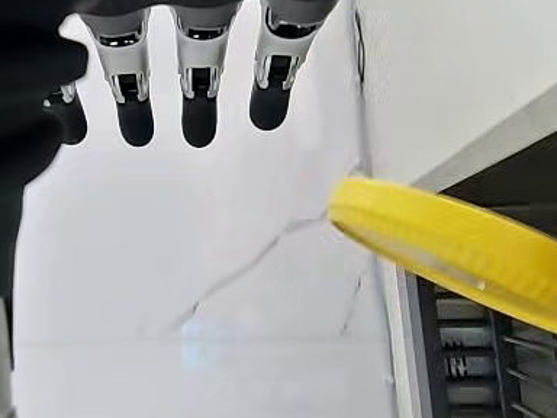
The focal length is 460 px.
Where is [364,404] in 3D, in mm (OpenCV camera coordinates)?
(107, 254, 643)

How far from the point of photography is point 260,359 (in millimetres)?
657

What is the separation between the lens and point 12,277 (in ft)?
0.216

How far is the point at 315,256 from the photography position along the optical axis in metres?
0.661

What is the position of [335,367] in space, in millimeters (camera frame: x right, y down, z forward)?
(72, 212, 650)

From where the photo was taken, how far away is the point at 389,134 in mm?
668

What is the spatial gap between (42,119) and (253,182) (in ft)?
2.021

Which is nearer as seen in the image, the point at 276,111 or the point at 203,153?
the point at 276,111

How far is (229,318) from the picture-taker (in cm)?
66.2

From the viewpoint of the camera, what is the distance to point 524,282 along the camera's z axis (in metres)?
0.137

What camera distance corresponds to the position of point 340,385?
64.8 centimetres

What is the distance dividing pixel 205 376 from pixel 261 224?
0.765 ft

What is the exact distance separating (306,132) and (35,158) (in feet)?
2.055

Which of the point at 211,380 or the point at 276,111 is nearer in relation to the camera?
the point at 276,111

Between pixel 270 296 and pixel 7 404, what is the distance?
0.597 metres

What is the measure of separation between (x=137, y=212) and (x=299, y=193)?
0.245 meters

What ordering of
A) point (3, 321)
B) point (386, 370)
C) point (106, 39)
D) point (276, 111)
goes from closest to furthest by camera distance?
point (3, 321) < point (106, 39) < point (276, 111) < point (386, 370)

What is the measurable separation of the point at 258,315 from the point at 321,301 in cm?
8.8

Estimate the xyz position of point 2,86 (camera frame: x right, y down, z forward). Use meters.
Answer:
(-0.033, -0.015, 0.049)

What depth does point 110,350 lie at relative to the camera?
2.175ft

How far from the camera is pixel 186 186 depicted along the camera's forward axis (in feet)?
2.225

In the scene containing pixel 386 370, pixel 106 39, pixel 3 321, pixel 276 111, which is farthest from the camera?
pixel 386 370

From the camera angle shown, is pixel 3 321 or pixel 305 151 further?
pixel 305 151
